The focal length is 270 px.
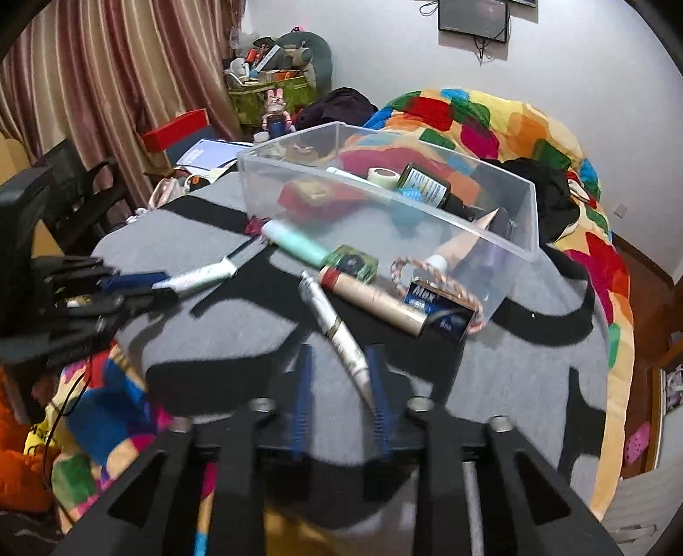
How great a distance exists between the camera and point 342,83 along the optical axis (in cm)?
155.5

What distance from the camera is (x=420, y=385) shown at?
0.487ft

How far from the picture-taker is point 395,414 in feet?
0.244

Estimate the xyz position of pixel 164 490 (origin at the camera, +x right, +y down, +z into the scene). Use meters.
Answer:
(-0.041, 0.049, 0.038)

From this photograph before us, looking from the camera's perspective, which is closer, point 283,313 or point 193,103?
point 283,313

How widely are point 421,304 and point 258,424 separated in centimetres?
13.5

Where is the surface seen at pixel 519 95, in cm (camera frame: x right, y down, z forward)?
(104.0, -107.1, 104.9)

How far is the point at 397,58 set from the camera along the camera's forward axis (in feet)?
4.145

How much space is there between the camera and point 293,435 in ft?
0.217

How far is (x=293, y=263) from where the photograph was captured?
0.224 meters

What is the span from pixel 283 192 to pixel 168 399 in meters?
0.184

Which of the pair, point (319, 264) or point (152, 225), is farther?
point (152, 225)

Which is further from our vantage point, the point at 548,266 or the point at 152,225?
the point at 152,225

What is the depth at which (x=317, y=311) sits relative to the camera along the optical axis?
18.2 centimetres

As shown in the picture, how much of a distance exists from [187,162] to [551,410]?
1083mm

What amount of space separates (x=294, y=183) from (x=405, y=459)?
200 mm

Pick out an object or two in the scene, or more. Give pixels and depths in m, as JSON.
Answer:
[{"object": "colourful quilt", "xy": [495, 122], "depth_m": 0.652}, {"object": "bin", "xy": [385, 201], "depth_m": 0.168}, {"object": "white pen", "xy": [329, 320], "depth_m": 0.173}]

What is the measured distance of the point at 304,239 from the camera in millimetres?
226
